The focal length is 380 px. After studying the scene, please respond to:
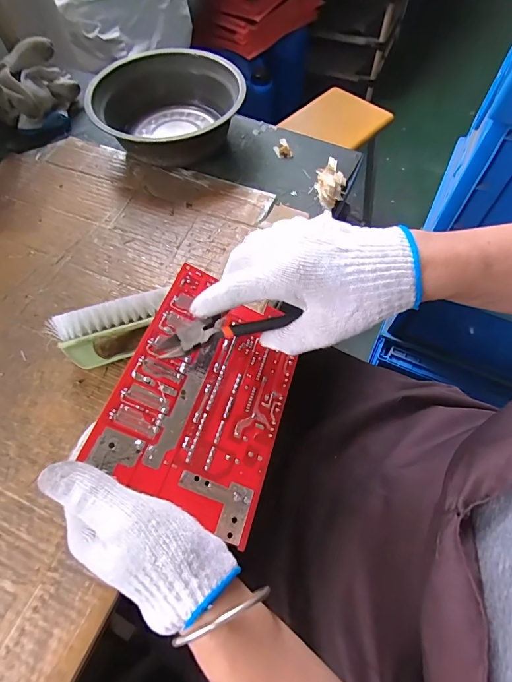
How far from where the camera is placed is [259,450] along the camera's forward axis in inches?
11.70

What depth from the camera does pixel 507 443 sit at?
22.6 centimetres

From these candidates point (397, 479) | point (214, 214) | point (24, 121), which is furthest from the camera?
point (24, 121)

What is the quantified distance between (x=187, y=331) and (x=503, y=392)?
786 mm

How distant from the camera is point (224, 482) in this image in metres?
0.276

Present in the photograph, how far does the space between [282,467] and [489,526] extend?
27.5 cm

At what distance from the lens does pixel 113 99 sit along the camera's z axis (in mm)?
479

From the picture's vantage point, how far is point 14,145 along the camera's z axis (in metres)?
0.513

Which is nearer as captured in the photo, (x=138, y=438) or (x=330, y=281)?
(x=330, y=281)

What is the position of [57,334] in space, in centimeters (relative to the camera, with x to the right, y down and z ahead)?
(-17.3, -0.6, 32.9)

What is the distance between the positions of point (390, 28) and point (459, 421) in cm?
181.8

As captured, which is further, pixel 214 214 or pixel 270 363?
pixel 214 214

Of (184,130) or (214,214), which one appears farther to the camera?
(184,130)

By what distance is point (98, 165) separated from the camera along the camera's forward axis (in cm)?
48.6

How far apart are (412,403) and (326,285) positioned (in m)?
0.301

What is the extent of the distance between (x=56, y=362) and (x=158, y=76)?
0.407m

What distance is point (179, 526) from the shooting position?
0.224m

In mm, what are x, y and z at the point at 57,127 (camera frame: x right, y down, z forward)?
(-274, -295, 522)

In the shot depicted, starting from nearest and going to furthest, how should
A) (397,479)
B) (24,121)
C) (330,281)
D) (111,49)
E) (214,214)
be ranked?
(330,281) < (397,479) < (214,214) < (24,121) < (111,49)

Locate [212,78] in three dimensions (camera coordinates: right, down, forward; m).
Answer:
(-0.058, -0.349, 0.501)

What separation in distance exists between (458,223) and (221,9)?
124.6 cm

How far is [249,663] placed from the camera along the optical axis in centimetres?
21.3

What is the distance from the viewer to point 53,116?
51.2 cm
